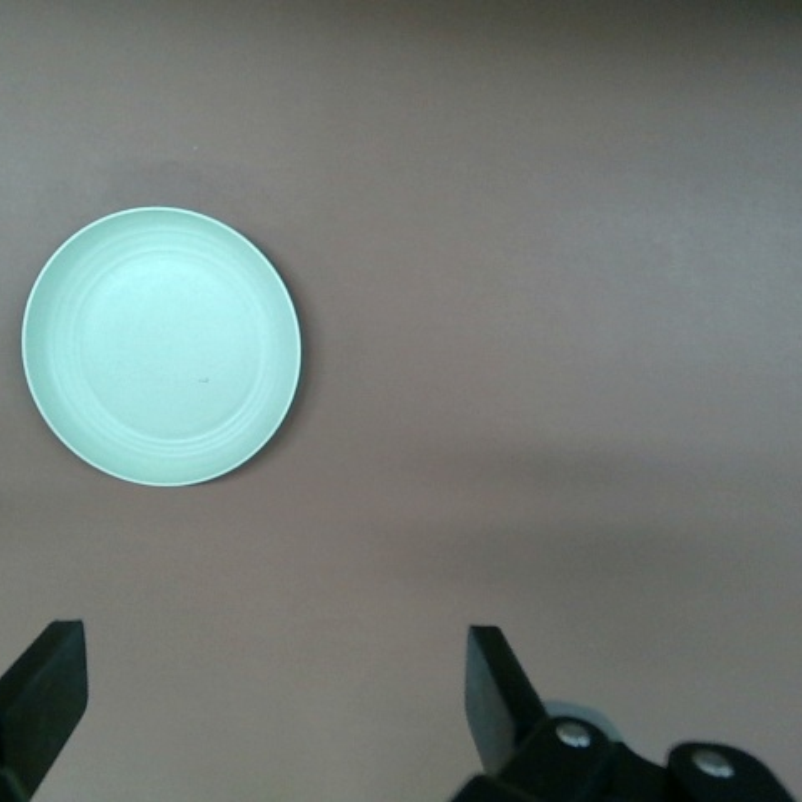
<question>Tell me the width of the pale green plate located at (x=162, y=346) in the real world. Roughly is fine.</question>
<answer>Side to side, the width of the pale green plate located at (x=162, y=346) is about 9 inches.</answer>
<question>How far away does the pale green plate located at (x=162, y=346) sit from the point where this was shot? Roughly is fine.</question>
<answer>From the look of it, the pale green plate located at (x=162, y=346) is 21 inches from the camera.</answer>
